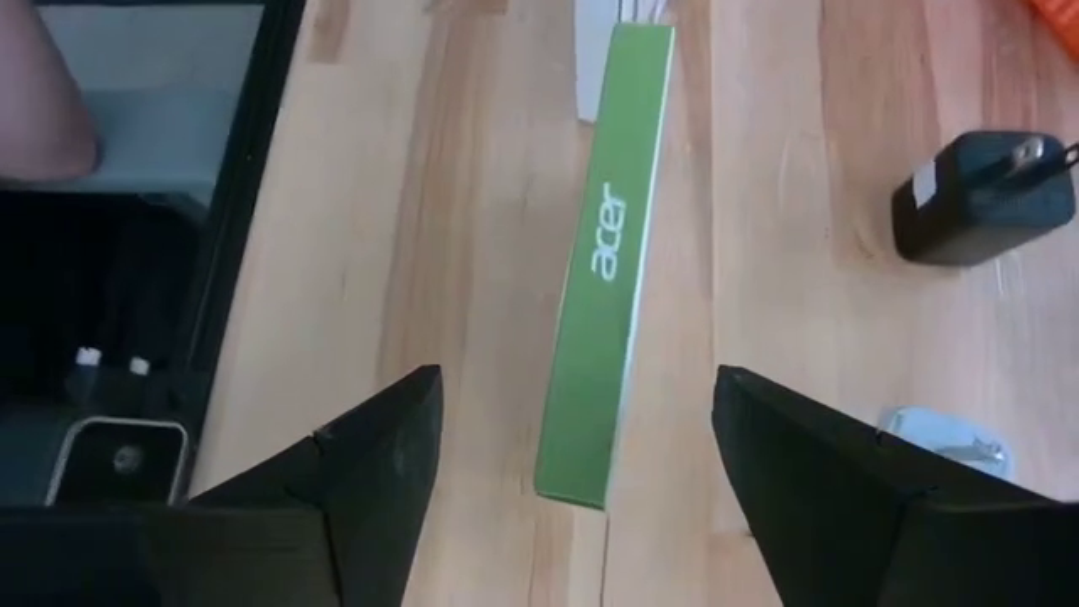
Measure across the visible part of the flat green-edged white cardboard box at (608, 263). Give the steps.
Actual span ≈ 1.6 cm
Edges: (570, 258), (643, 269)
Span in pixels = √((643 - 570)² + (269 - 258)²) = 74 px
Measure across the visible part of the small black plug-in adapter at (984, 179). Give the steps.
Actual span ≈ 4.4 cm
Edges: (984, 130), (984, 260)
Span in pixels = 260 - 130 = 130 px
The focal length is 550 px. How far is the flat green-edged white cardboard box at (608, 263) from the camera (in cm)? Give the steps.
Distance from the camera = focal length · actual span / span in pixels = 550 · 1.6 / 74 = 11.9 cm
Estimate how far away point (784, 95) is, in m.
0.225
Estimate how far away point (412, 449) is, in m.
0.086
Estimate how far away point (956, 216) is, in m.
0.171
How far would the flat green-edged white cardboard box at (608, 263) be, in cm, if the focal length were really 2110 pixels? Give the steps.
Distance from the camera = focal length · actual span / span in pixels = 2110 · 1.6 / 74 = 45.6 cm
